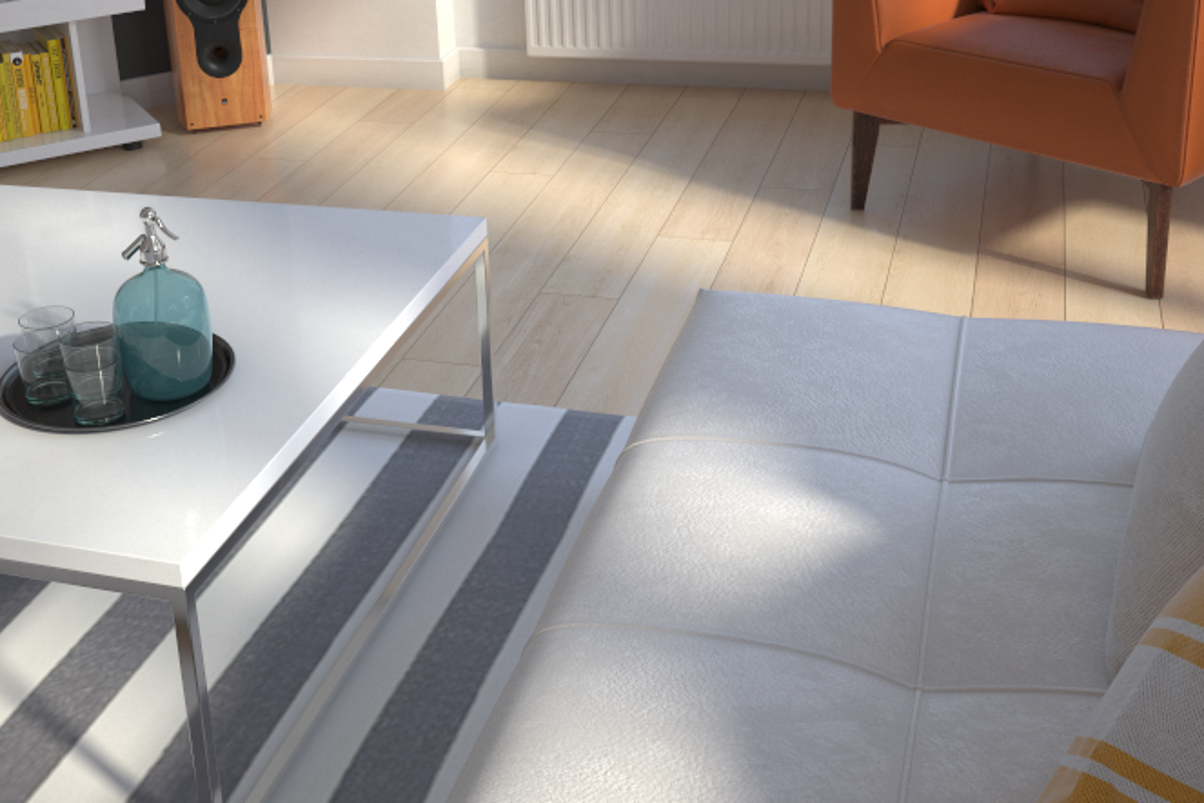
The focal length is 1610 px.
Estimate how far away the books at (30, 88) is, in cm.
470.1
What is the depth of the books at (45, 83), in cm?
472.1
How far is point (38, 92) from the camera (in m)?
4.70
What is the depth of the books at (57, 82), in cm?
473.1
